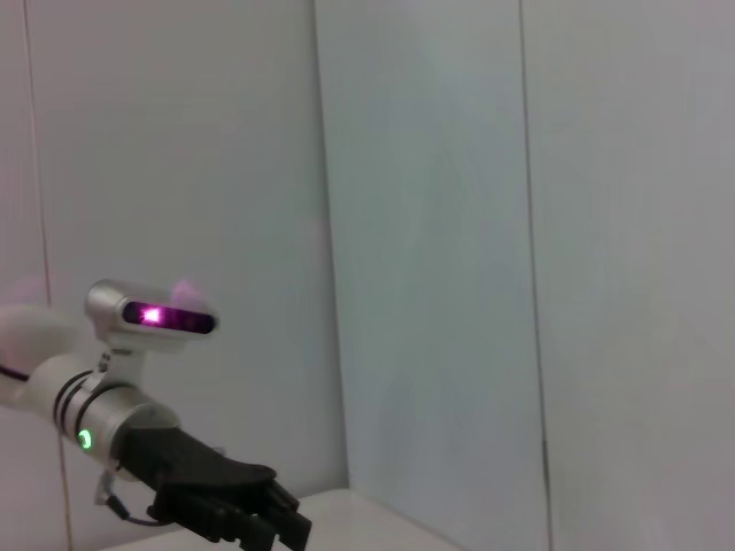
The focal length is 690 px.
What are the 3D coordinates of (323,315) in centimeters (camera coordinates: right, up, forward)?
(-7.6, -5.5, 100.7)

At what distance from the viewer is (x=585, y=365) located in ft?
2.021

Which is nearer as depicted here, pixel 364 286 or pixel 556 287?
pixel 556 287

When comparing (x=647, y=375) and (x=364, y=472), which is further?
(x=364, y=472)

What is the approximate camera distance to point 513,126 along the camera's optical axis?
2.207 ft

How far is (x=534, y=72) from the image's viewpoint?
0.646 meters

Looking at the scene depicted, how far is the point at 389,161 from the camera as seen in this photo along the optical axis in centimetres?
86.4

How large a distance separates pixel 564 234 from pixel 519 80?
0.156m

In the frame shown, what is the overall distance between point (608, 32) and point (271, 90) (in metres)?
0.512

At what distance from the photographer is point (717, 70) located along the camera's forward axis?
0.495 meters

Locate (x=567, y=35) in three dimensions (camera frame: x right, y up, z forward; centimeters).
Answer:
(16.7, 21.1, 61.1)

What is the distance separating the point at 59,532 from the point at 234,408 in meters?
0.248

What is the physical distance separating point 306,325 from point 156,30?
16.97 inches

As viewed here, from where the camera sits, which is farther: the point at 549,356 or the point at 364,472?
the point at 364,472

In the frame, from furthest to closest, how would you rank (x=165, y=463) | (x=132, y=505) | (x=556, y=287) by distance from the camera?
(x=132, y=505), (x=556, y=287), (x=165, y=463)

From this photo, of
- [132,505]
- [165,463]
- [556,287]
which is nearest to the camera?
[165,463]

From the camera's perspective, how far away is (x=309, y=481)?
0.991 metres

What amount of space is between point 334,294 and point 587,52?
0.525 m

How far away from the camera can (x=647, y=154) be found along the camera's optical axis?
549mm

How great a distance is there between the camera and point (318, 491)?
100.2 cm

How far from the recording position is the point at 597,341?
60.3 cm

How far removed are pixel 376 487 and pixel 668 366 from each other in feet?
1.652

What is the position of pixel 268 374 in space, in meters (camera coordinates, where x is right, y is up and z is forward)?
(-0.149, -0.135, 0.962)
